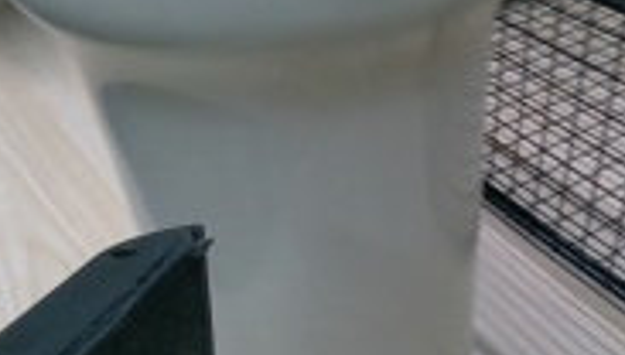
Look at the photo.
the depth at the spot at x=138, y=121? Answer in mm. Estimated at 133 millimeters.
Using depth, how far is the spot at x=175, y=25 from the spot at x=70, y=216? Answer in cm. ~22.7 centimeters
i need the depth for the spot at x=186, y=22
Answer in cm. Its depth is about 10.9 centimeters.
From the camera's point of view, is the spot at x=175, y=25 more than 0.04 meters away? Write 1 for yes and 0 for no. 1
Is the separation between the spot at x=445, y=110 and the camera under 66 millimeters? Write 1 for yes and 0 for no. 0
